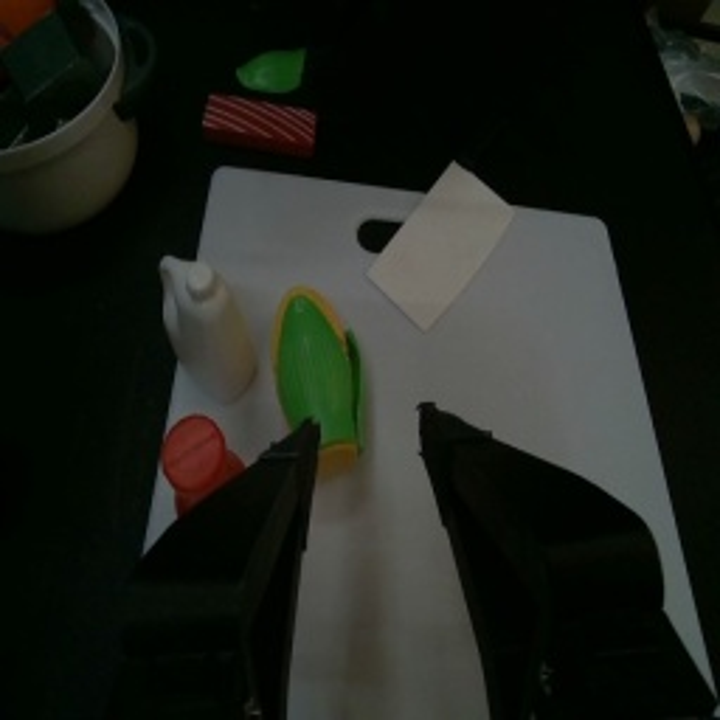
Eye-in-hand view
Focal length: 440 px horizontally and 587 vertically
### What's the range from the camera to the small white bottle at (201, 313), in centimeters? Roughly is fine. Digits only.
19

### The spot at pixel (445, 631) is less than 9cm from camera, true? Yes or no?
no

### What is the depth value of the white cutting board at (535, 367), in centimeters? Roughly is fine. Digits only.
26

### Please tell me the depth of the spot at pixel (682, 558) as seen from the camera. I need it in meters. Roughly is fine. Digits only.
0.23

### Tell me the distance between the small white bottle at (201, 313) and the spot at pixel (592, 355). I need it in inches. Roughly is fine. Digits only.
9

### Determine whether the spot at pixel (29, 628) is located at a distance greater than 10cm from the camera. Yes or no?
yes

